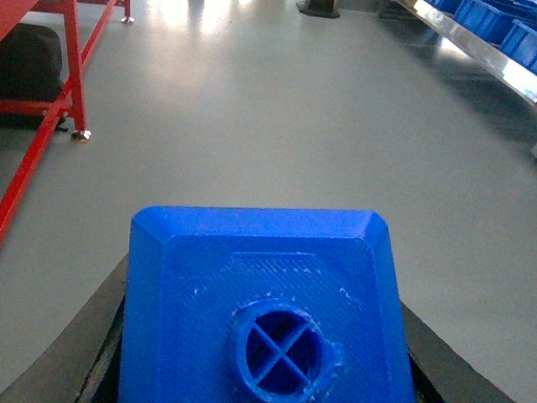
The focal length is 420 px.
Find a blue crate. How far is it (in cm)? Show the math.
Location: (256, 305)
Endpoints: (126, 304), (399, 304)
Size in pixels = 399 - 126 = 273 px
Physical size ≈ 4.4 cm
Depth = focal length · physical size / size in pixels = 420 · 4.4 / 273 = 6.8 cm
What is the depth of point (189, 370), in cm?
6.2
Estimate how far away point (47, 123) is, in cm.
158.5
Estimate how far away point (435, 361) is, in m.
0.062
